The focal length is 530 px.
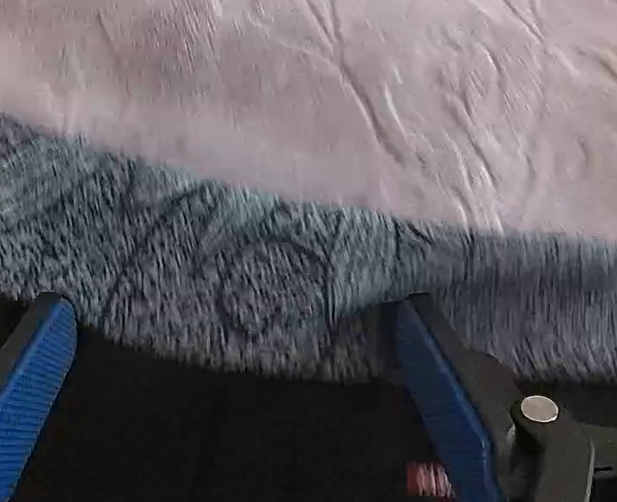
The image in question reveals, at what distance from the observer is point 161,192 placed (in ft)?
0.35

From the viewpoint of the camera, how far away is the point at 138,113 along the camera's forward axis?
0.373 ft

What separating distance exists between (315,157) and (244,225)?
0.02 meters

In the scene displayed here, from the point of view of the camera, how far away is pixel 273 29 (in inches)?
4.74

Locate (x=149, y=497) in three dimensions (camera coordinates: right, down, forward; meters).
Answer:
(-0.030, 0.052, 0.098)

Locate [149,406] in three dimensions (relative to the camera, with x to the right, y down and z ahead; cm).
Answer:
(-3.1, 3.2, 10.2)

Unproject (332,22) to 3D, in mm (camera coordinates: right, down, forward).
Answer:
(7, -56, 122)

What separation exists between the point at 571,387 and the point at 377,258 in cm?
5.7

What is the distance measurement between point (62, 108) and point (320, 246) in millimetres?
69

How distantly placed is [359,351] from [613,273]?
65 millimetres

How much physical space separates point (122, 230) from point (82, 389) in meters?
0.04

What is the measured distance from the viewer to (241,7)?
0.12m

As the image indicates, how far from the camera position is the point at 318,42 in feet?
0.40

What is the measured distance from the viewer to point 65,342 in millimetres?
97

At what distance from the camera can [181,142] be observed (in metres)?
0.11

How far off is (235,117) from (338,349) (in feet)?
0.18

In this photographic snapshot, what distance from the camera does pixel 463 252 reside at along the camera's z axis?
0.364ft

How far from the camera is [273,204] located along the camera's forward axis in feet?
0.36
